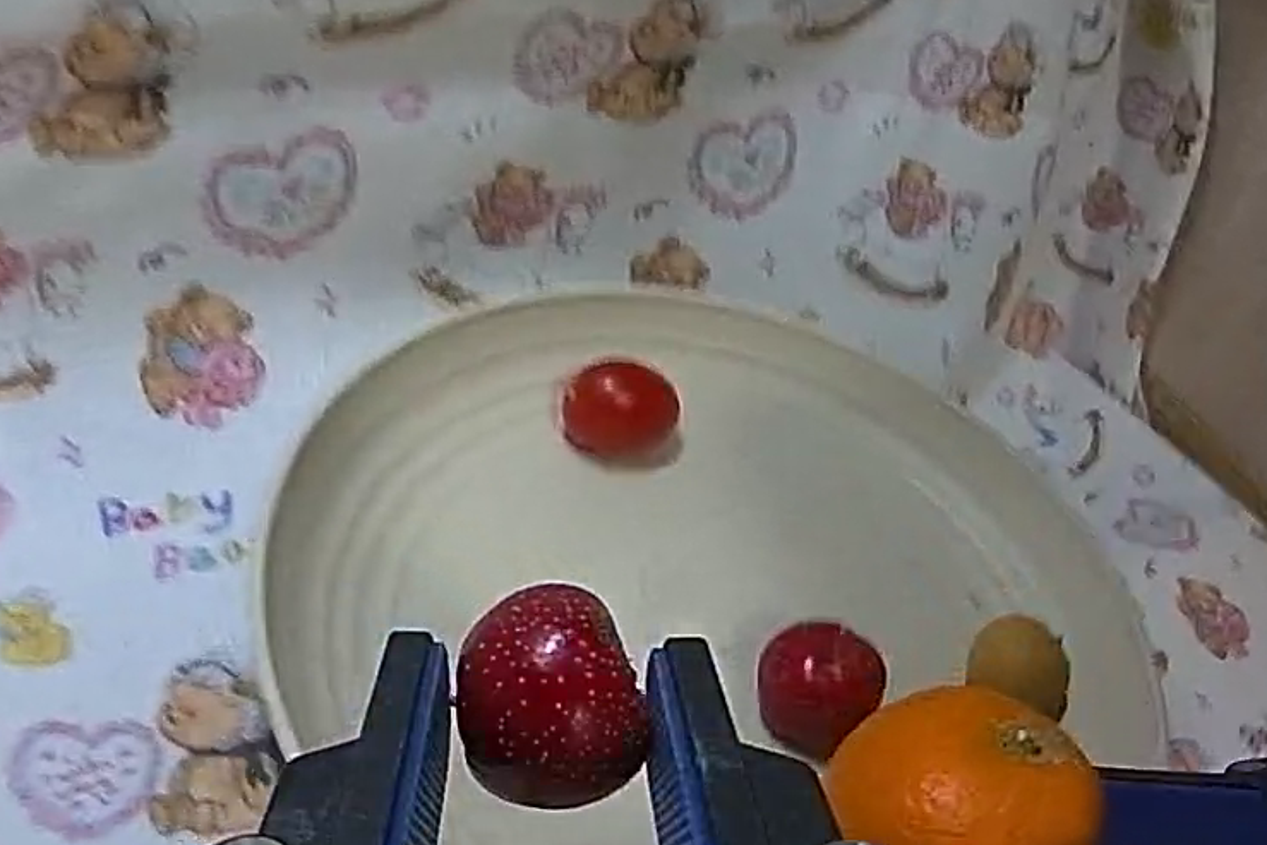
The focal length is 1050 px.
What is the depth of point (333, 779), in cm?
9.3
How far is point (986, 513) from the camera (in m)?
0.253
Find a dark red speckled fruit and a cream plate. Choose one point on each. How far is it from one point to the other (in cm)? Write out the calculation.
Dark red speckled fruit: pixel (551, 698), depth ≈ 11.2 cm
Cream plate: pixel (367, 485), depth ≈ 22.4 cm
Difference across the image ≈ 4.0 cm
Depth difference = 22.4 - 11.2 = 11.2 cm
Total distance = √(difference across the image² + depth difference²) = √(4.0² + 11.2²) = 11.9 cm
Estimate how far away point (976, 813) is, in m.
0.138
